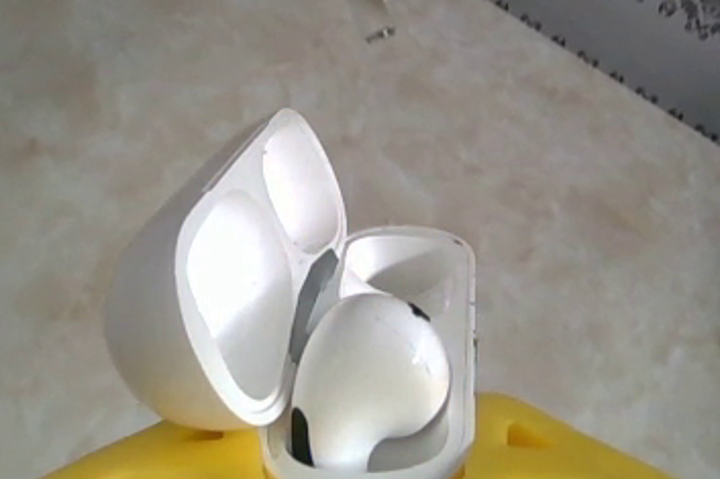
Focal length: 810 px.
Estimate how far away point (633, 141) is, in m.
0.571
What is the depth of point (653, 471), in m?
0.069
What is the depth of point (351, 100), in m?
0.484
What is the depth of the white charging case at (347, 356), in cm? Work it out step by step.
Physical span ≈ 3.7 cm
Endpoints: (160, 211), (468, 449)
Span in pixels = √((468 - 160)² + (449 - 211)²) = 389 px
Distance = focal length · physical span / span in pixels = 810 · 3.7 / 389 = 7.7 cm
